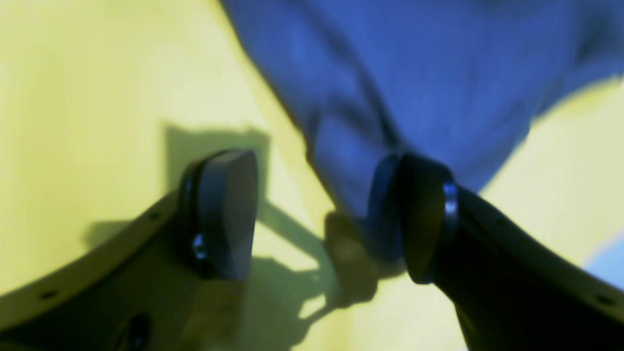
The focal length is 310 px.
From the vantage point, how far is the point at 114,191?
0.360 ft

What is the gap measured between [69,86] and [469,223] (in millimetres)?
119

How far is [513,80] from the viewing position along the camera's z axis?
0.499 ft

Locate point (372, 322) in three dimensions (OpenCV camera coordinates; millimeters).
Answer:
(38, 92, 187)

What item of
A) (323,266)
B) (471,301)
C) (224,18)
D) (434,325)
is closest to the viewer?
(471,301)

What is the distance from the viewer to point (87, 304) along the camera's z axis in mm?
53

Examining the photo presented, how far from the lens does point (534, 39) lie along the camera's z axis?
0.492ft

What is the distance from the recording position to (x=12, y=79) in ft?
0.292

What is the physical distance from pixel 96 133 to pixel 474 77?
153mm

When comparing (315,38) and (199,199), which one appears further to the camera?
(315,38)

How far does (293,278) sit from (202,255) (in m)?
0.079

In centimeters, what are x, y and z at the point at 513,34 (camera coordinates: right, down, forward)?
(9.7, -6.8, 14.5)

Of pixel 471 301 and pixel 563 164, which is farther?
pixel 563 164

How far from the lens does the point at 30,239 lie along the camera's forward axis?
4.14 inches

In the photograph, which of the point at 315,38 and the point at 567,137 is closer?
the point at 315,38

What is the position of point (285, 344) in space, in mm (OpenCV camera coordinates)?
(-15, 94, 168)

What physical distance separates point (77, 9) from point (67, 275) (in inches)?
2.98

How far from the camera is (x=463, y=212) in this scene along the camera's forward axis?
0.251 ft

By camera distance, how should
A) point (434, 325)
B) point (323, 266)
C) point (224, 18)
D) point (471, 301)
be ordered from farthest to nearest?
point (434, 325) → point (323, 266) → point (224, 18) → point (471, 301)

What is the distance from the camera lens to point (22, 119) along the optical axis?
3.66 inches

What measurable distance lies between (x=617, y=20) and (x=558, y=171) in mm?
88

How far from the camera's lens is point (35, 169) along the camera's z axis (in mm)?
99

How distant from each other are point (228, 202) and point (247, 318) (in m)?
0.094
